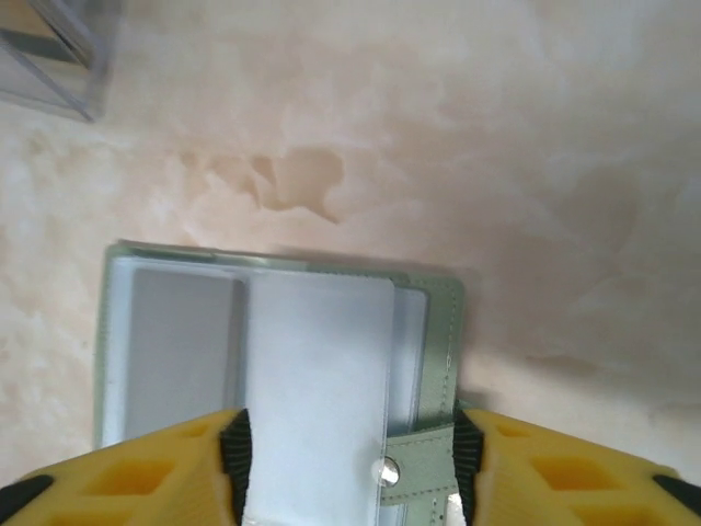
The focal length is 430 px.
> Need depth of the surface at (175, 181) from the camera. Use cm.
The depth is 18.6 cm.
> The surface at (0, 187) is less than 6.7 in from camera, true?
no
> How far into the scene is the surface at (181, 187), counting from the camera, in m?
Roughly 0.186 m from the viewpoint.
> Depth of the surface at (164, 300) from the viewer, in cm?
It's 18.0 cm away.
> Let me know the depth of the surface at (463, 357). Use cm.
I'd estimate 14.7 cm.
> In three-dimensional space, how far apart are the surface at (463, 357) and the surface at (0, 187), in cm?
Roughly 24.6 cm in a straight line.
